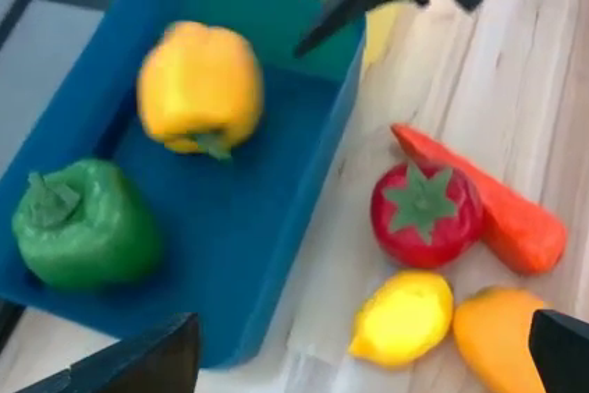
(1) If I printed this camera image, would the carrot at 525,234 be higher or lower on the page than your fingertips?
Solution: The carrot at 525,234 is higher in the camera image.
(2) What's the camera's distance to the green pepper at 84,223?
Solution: 0.252 m or so.
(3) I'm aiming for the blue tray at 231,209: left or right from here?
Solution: The answer is left.
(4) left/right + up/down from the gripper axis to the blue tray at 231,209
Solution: The alignment correction needed for the blue tray at 231,209 in the tool frame is 0.079 m to the left and 0.026 m down.
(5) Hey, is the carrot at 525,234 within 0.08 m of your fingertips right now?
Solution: No.
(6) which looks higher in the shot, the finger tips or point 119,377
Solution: In the shot, the finger tips appear higher than point 119,377.
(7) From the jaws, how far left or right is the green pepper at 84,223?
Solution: 0.146 m to the left to line up with the green pepper at 84,223.
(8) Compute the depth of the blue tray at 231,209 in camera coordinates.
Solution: About 0.333 m.
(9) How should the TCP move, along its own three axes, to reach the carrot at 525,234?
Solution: The TCP reaches the carrot at 525,234 after a tool-frame translation of 0.113 m to the right, 0.027 m down and 0.168 m forward.
